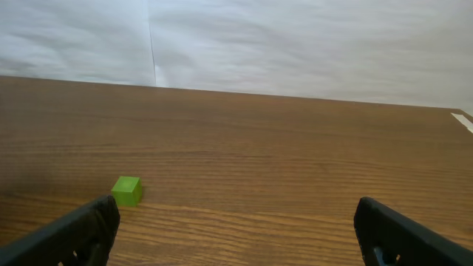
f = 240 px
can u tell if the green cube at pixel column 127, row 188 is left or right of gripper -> left
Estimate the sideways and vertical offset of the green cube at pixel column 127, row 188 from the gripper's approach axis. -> left: 14.0 cm; down: 12.9 cm
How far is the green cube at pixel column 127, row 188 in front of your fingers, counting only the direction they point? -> 16.1 cm
